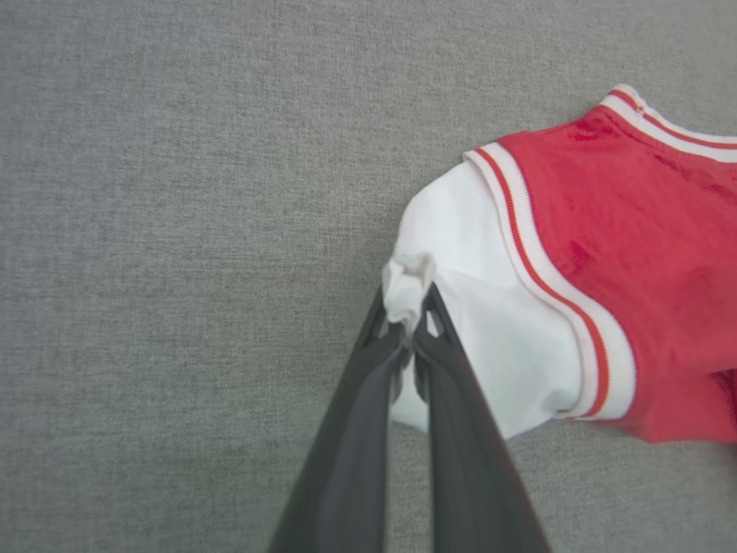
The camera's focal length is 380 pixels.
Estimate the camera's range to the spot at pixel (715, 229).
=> 0.176m.
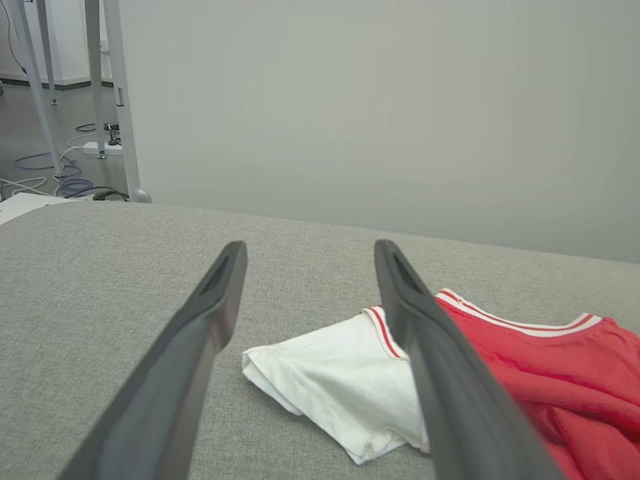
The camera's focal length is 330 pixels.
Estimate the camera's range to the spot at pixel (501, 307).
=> 0.341m.
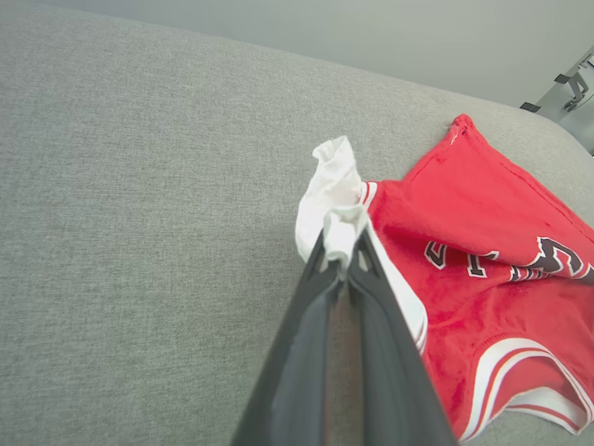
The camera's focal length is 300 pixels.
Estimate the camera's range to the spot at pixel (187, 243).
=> 0.195m.
